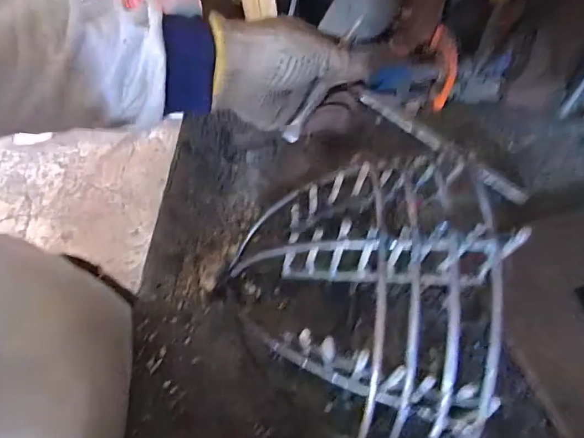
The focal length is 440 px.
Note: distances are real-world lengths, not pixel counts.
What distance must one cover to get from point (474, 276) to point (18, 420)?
11.28 inches

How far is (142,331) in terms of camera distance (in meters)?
0.353

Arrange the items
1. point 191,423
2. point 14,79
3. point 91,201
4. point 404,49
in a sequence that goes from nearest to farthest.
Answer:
point 14,79, point 191,423, point 404,49, point 91,201

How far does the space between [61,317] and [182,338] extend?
106mm

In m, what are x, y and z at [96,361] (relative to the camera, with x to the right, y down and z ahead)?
(-0.124, 0.091, 0.280)

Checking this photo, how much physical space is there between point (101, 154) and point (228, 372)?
1374mm

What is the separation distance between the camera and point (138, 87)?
0.316m

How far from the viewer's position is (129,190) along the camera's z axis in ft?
4.850

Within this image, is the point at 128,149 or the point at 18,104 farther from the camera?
the point at 128,149

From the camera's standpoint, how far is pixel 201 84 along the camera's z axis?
0.340 metres

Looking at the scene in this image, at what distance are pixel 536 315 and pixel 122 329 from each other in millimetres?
319

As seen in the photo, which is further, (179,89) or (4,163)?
(4,163)

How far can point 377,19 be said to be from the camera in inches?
46.76

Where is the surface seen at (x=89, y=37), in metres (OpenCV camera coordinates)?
(-0.135, -0.121, 0.294)

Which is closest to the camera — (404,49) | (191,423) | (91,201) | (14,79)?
(14,79)

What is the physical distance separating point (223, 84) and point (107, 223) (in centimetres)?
120.7

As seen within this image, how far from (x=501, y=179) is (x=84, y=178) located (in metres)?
1.419

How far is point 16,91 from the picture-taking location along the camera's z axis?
0.949ft

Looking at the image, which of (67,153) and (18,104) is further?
(67,153)

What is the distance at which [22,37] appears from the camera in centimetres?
26.7

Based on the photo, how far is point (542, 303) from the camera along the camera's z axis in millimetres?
343

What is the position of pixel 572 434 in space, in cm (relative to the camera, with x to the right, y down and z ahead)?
(19.3, 14.8, 30.2)

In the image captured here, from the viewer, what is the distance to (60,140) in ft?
4.988
